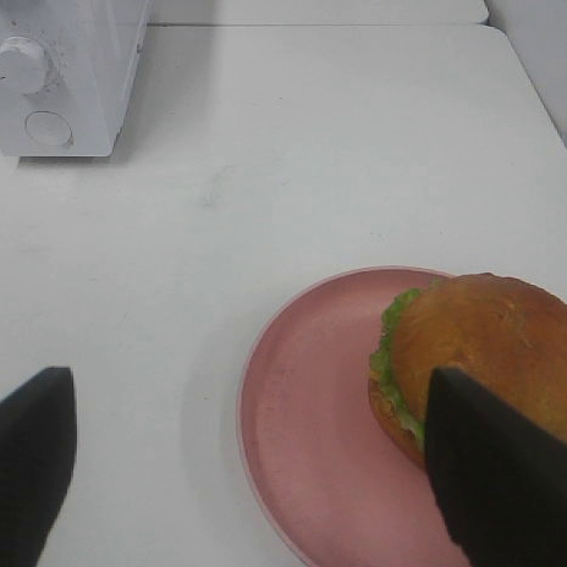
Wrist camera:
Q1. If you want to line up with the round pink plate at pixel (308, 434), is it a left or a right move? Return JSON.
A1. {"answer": "right"}

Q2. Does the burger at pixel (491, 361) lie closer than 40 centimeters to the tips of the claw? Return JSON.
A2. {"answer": true}

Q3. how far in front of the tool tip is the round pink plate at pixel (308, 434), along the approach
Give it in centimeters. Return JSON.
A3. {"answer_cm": 19.9}

